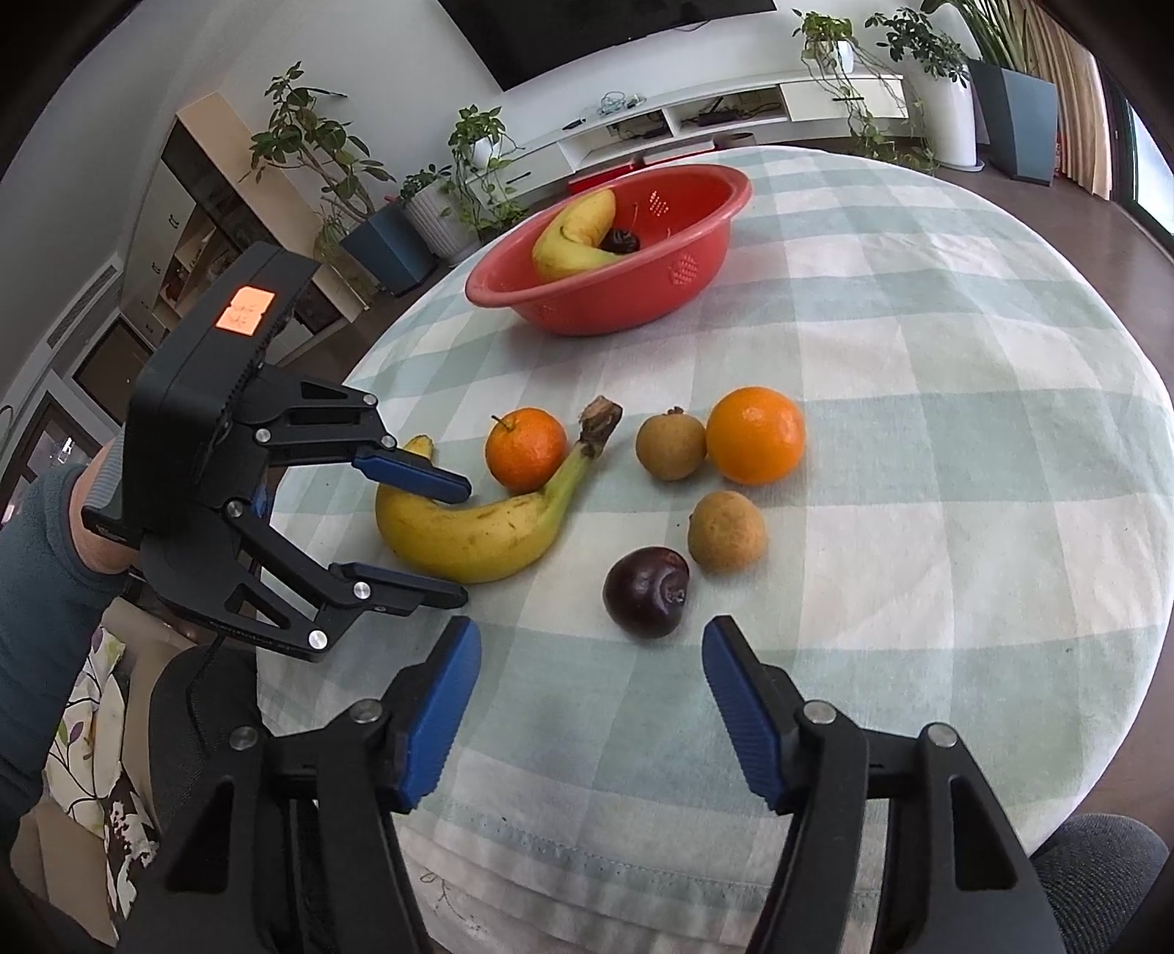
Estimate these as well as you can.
I need the width of the dark plum. Use metres. No need to be exact. Answer in a sentence.

For the dark plum, the width is 0.03 m.

Say which is more distant from the camera: the red colander or the dark plum. Answer in a sentence.

For the red colander versus the dark plum, the deeper object is the red colander.

